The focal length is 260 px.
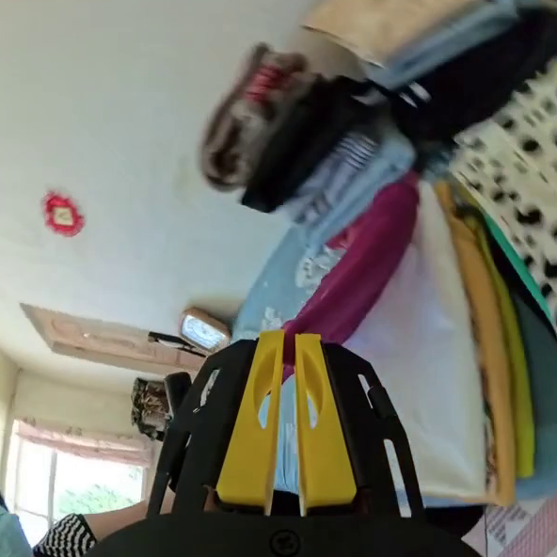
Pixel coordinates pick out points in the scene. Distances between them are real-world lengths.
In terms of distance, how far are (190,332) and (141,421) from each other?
1861mm

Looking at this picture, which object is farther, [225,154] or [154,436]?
[154,436]

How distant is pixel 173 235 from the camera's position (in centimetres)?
137.2

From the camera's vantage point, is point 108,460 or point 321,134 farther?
point 108,460

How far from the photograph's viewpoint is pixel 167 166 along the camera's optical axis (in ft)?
3.55

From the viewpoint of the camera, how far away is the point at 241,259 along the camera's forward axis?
151.2cm

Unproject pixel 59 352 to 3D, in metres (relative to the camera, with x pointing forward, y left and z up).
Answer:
(2.531, 2.734, -0.742)

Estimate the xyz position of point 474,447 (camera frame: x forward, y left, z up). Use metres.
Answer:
(0.204, -0.226, -0.177)

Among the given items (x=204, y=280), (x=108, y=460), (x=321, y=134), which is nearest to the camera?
(x=321, y=134)

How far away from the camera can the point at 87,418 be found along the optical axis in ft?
9.97

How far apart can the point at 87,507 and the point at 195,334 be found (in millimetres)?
3692

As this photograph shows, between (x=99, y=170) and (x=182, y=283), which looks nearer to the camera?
(x=99, y=170)

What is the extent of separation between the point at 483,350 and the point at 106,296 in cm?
214.7

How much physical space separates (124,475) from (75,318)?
2738mm

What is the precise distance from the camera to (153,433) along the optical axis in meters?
2.84

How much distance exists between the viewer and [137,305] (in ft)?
6.05

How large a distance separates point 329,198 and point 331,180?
46mm

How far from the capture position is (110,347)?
2598mm

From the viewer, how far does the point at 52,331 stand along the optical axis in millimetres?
2307

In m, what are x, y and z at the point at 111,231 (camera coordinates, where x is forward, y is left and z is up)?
(1.320, 0.921, 0.299)

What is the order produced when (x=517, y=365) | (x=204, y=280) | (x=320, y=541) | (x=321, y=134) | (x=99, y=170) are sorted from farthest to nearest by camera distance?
1. (x=204, y=280)
2. (x=99, y=170)
3. (x=321, y=134)
4. (x=517, y=365)
5. (x=320, y=541)

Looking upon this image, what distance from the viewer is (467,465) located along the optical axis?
0.653 ft

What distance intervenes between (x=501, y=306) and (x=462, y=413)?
0.15 meters
